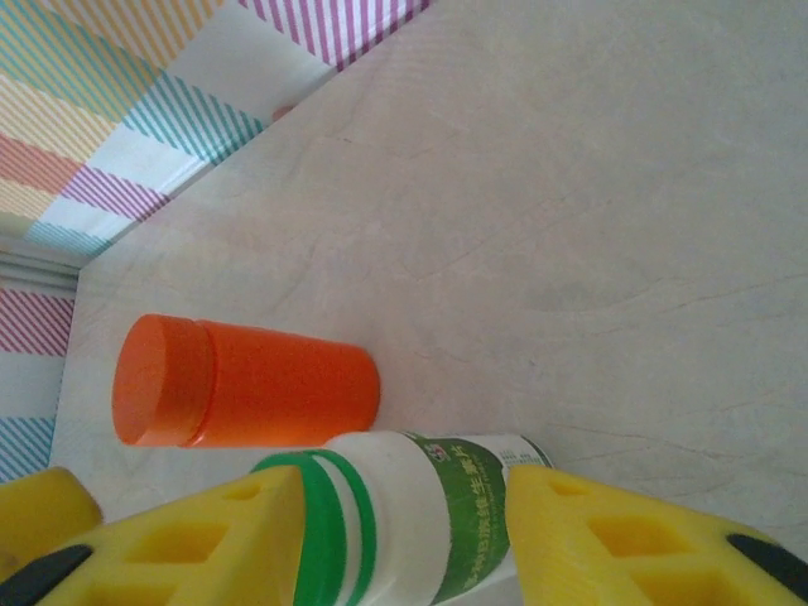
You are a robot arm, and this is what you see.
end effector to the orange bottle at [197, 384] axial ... 0.08 m
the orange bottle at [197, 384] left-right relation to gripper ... Left
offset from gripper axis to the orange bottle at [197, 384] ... Left by 0.08 m, down by 0.03 m
